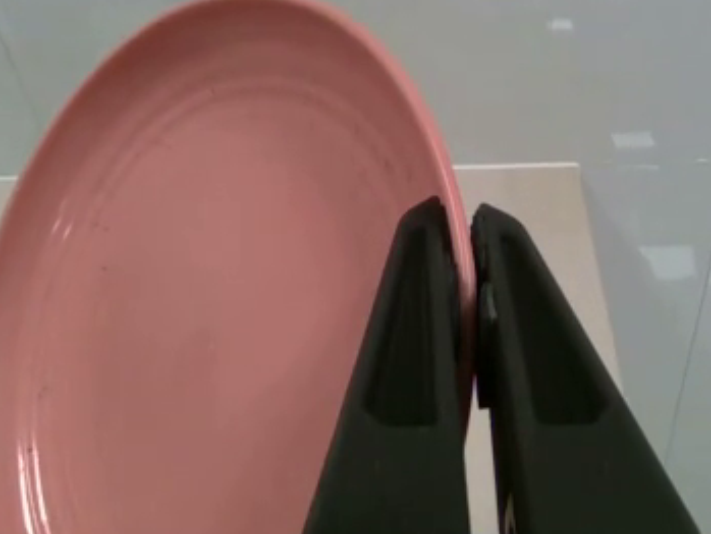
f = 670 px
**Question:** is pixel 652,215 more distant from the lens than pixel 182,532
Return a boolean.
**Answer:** True

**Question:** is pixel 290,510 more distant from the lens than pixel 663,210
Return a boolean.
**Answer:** False

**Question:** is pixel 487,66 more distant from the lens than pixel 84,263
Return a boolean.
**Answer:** True

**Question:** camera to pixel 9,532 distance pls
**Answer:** 19.1 centimeters.

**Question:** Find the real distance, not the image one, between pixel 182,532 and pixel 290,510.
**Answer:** 3.6 centimeters.

